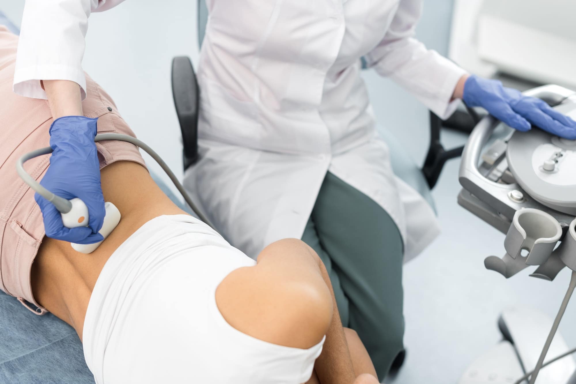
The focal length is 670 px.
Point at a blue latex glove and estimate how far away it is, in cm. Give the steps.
Position in the image: (73, 178)
Edge pixels: (73, 116), (75, 242)
Span in the image = sqrt((75 - 73)**2 + (242 - 116)**2) = 126 px
Physical span ~ 19.0 cm
Depth = focal length * physical span / span in the image = 670 * 19.0 / 126 = 101.0 cm
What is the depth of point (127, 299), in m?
1.000
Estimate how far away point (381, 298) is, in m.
1.428
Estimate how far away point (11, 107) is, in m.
1.166
